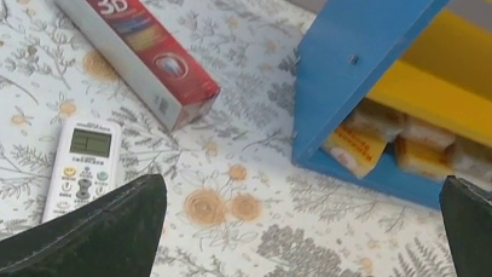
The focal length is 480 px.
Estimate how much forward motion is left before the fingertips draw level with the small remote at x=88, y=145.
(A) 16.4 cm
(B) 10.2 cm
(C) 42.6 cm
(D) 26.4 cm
A

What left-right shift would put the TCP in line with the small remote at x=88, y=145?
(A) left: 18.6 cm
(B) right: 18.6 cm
A

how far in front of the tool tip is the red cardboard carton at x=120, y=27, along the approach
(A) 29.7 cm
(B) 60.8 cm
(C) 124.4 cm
A

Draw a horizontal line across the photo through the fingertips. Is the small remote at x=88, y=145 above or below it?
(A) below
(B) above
B

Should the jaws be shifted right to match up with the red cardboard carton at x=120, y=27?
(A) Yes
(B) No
B

